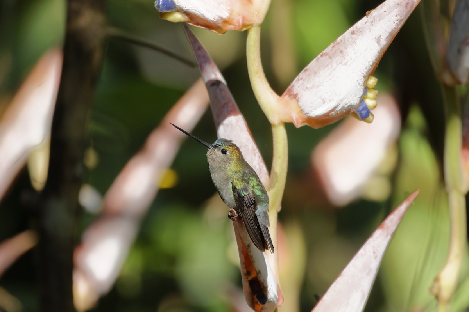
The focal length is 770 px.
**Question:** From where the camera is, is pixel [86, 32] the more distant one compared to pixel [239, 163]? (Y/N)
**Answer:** Y

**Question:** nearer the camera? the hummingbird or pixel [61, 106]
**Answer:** The hummingbird

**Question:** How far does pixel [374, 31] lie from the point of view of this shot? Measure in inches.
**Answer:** 18.3 inches

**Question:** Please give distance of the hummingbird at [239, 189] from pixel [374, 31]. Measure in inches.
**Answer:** 5.3 inches

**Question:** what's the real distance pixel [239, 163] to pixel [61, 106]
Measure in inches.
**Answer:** 7.2 inches

